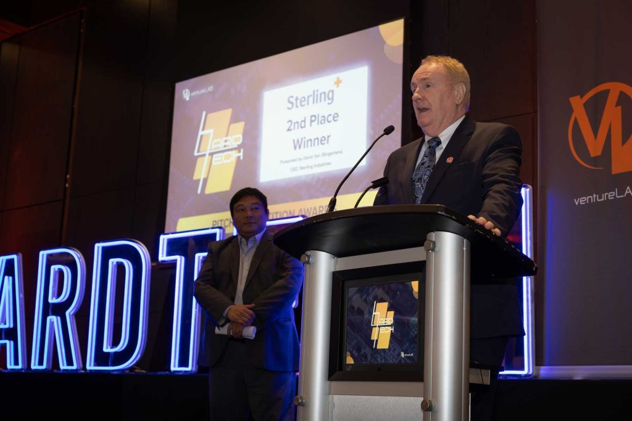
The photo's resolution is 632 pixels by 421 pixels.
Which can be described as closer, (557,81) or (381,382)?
(381,382)

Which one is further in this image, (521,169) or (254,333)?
(521,169)

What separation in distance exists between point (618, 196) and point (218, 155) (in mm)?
2790

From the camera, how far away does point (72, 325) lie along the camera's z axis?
211 inches

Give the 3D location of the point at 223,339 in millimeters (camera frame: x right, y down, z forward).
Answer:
(-428, 595, 3365)

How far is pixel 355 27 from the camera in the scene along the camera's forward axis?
470cm

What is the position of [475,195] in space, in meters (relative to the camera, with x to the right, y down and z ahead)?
(0.41, -0.04, 1.87)

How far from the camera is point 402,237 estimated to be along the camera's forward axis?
1533mm

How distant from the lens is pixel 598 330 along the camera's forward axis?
11.2ft

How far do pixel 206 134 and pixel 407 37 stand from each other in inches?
68.7

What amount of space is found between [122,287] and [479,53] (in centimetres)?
335

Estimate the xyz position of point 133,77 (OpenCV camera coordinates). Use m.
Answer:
(-1.57, -1.14, 6.25)

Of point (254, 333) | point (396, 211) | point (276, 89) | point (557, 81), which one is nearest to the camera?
point (396, 211)

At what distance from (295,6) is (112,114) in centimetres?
208

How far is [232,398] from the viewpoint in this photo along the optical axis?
330cm

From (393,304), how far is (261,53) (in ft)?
13.0

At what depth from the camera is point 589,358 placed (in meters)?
3.42

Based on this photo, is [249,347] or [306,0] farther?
[306,0]

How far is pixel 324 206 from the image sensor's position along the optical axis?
451cm

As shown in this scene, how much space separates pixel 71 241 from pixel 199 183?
171 cm

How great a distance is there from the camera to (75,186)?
6.43 metres

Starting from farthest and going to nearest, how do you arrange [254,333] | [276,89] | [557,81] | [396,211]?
[276,89] → [557,81] → [254,333] → [396,211]

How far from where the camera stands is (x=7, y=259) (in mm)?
5922
